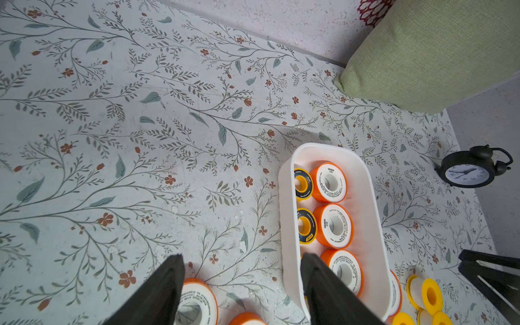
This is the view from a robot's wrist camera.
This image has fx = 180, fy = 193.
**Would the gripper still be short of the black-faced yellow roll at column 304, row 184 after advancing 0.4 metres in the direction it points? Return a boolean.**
false

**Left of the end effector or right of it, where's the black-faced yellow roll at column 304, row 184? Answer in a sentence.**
Compared with the jaws, the black-faced yellow roll at column 304, row 184 is off to the right.

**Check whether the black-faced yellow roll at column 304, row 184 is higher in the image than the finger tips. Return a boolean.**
True.

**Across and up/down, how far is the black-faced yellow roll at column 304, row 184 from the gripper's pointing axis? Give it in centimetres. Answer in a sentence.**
The sideways and vertical offset from the gripper's axis to the black-faced yellow roll at column 304, row 184 is 10 centimetres right and 9 centimetres down.

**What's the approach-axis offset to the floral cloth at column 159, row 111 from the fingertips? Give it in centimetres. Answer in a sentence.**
For the fingertips to be even with the floral cloth at column 159, row 111, the arm must advance 23 centimetres.

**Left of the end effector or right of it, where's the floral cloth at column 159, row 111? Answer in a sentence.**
Relative to my fingers, the floral cloth at column 159, row 111 is on my left.

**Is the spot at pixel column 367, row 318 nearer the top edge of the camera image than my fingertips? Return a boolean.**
False.

